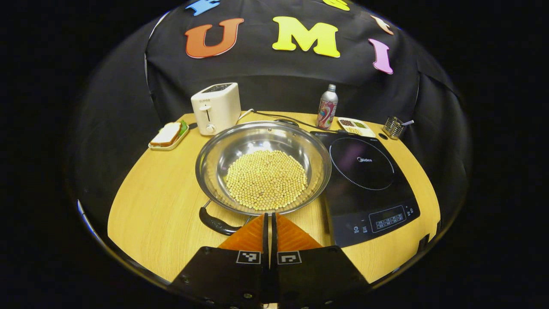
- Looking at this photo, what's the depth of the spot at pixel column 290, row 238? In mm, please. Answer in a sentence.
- The camera is separated from the spot at pixel column 290, row 238 by 94 mm.
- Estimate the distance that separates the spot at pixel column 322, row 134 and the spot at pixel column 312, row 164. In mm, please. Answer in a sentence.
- distance from the spot at pixel column 322, row 134 to the spot at pixel column 312, row 164 is roughly 140 mm
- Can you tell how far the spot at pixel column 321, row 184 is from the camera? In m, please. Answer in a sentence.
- In this image, the depth of the spot at pixel column 321, row 184 is roughly 0.212 m.
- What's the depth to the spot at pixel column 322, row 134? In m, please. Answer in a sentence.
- The range from the camera to the spot at pixel column 322, row 134 is 0.374 m.
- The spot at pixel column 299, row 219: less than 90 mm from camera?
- No
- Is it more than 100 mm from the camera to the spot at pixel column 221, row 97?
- Yes
